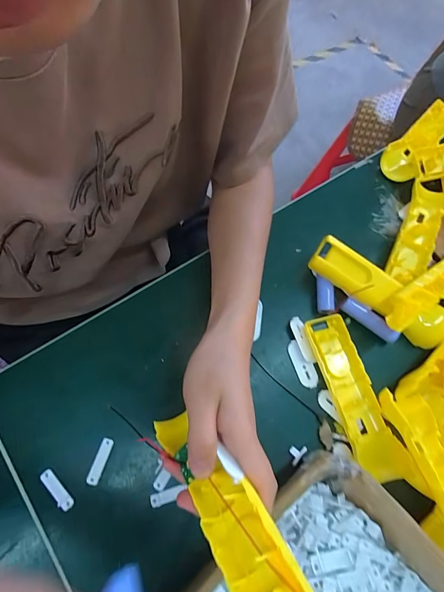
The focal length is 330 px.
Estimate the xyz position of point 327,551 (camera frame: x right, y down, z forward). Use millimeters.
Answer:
(80, 194, 249)

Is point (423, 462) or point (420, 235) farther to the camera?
point (420, 235)

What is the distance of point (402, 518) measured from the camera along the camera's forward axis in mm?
234

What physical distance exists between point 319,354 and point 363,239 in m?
0.171

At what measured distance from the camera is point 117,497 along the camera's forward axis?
0.294 meters

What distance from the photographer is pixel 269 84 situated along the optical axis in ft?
0.872

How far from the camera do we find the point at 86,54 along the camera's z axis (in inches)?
7.55

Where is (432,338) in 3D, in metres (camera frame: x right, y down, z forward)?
(0.230, 0.046, 0.358)

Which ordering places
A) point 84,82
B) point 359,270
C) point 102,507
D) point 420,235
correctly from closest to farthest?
point 84,82 → point 102,507 → point 359,270 → point 420,235

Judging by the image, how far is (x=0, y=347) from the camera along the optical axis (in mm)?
459

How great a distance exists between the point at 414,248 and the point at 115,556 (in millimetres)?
440

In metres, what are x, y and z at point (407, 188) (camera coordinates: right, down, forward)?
(0.245, -0.142, 0.432)

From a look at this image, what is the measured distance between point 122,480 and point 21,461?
91 millimetres

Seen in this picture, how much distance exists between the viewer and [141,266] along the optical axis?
0.451 meters

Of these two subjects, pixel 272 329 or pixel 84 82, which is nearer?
pixel 84 82

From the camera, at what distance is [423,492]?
0.301 m

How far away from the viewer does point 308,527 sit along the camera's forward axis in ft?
0.835

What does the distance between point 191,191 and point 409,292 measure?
0.822 ft

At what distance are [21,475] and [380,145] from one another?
1.017 meters

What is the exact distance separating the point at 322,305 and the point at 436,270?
11.6 centimetres

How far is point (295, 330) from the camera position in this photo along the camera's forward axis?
0.354 meters

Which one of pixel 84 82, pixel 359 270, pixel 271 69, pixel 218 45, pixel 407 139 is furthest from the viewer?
pixel 407 139

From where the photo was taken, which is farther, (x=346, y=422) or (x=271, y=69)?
(x=346, y=422)
